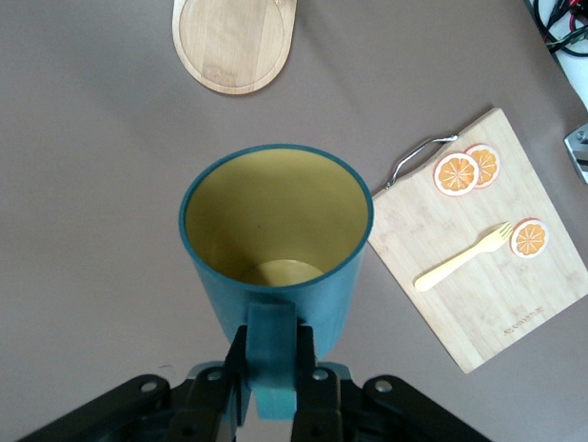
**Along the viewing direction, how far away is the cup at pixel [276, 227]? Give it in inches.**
~8.5in

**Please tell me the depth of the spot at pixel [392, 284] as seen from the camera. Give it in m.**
~0.540m

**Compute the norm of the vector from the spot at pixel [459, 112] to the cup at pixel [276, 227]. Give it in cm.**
~38.1cm

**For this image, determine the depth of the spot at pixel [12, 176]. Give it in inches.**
~18.1in

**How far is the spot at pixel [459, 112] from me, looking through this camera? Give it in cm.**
~48.3cm

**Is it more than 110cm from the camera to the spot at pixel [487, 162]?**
no

